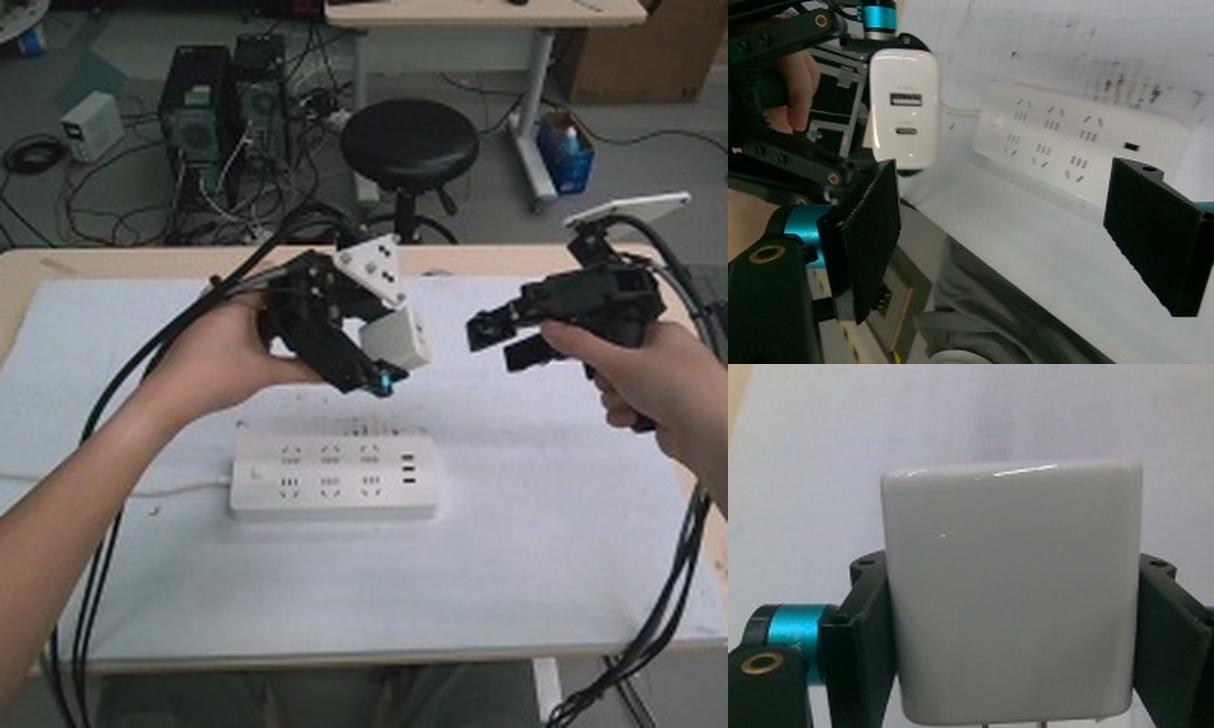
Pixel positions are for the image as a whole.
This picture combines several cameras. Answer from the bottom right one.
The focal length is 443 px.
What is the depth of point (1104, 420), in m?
0.353
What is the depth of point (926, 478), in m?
0.080
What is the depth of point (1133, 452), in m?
0.338
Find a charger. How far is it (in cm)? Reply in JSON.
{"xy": [1009, 588], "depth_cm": 8.5}
